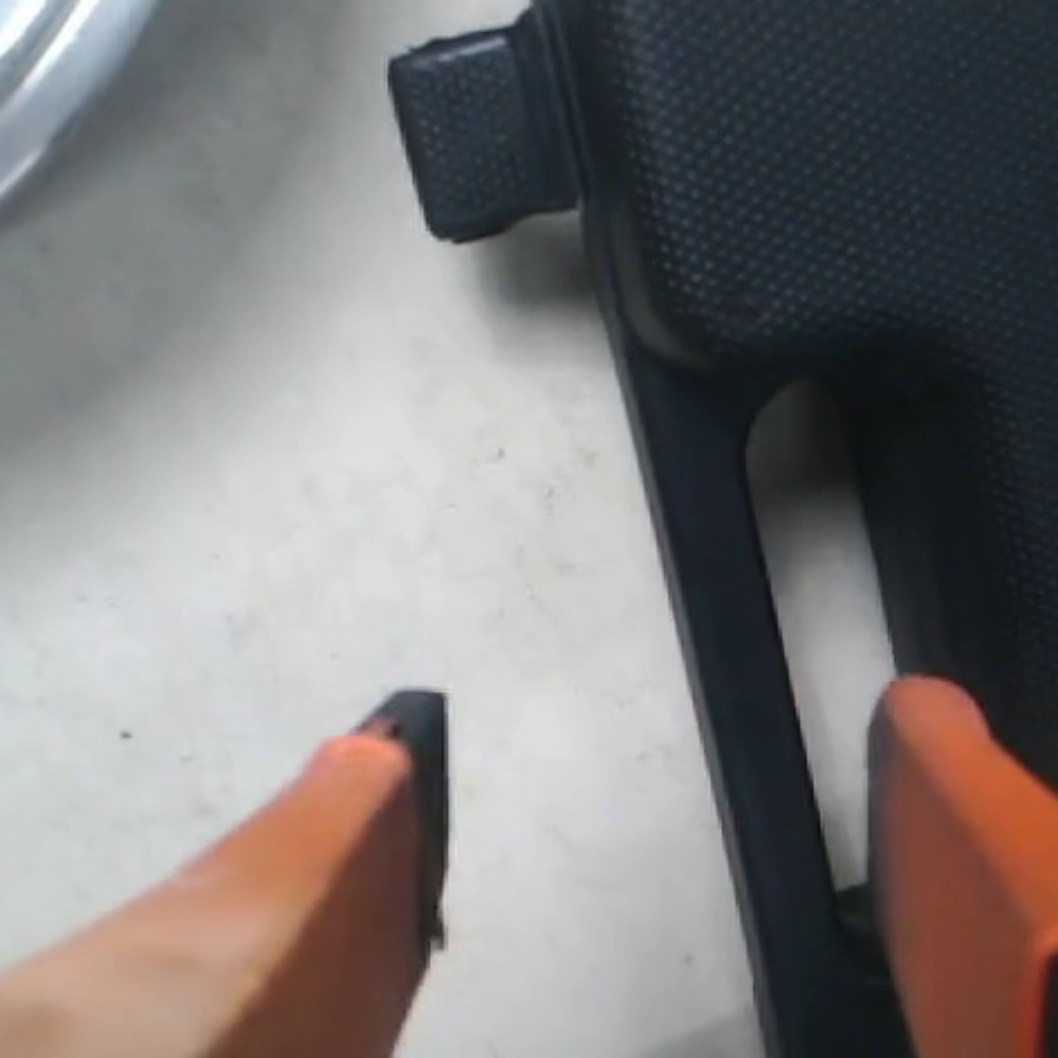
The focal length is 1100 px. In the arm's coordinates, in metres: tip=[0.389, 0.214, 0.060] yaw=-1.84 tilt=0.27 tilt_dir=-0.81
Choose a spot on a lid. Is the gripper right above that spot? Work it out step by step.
Lid: at (39, 43)
Going straight down, the gripper lands at: (602, 599)
Gap right in the picture ~ -0.075 m
Gap up in the picture ~ 0.080 m
Picture right, in the arm's axes = (cos(yaw), sin(yaw)) = (cos(-1.84), sin(-1.84)) = (-0.266, -0.964)
Picture up, in the arm's axes = (-sin(yaw), cos(yaw)) = (0.964, -0.266)
Move = gap right * picture right + gap up * picture up = -0.075 * (-0.266, -0.964) + 0.080 * (0.964, -0.266) = (0.097, 0.051) m
Goal = tip + move = (0.389, 0.214) + (0.097, 0.051) = (0.486, 0.265) m
Length of the move = sqrt(0.097**2 + 0.051**2) = 0.110 m
Lined up (within 0.02 m)? 0.110 >= 0.02, so no
